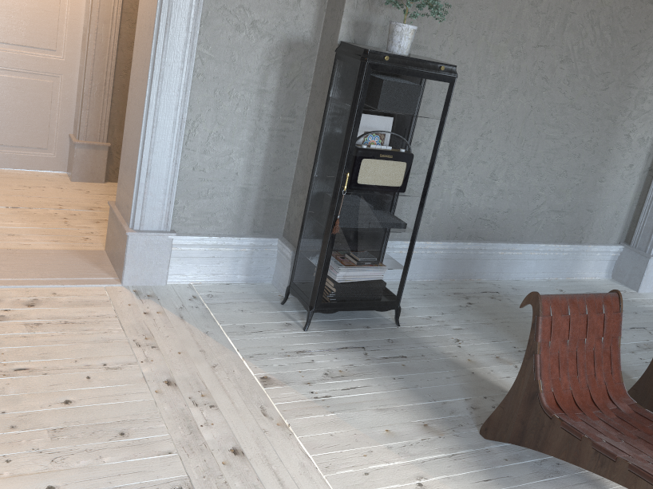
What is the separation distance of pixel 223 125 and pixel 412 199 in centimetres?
107

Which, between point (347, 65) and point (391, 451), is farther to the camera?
point (347, 65)

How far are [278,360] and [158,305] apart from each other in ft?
2.39

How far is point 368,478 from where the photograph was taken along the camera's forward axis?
2.67 meters

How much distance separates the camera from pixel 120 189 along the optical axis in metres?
3.92

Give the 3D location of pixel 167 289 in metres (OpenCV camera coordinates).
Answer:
(-0.86, 0.24, 3.86)

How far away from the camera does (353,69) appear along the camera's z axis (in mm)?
3363

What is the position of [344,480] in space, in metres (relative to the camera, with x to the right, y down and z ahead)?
(0.07, 0.87, 2.63)

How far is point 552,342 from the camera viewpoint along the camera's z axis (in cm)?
284

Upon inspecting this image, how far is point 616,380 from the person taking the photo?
119 inches

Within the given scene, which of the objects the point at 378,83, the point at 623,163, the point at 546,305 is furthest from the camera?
the point at 623,163

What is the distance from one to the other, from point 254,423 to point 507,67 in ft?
9.26

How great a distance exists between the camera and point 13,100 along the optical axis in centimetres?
507

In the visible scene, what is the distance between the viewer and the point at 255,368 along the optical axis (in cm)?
326

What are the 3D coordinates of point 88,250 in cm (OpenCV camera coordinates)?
(-137, 3, 412)

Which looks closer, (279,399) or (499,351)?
(279,399)

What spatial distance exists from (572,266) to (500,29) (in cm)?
206

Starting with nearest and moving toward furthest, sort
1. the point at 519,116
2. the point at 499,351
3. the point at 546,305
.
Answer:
the point at 546,305, the point at 499,351, the point at 519,116

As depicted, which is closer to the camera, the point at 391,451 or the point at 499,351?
the point at 391,451

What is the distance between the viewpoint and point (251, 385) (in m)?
3.12

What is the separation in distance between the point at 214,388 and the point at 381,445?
744 millimetres

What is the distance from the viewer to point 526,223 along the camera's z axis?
5051 millimetres

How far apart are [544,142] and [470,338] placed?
1626 millimetres
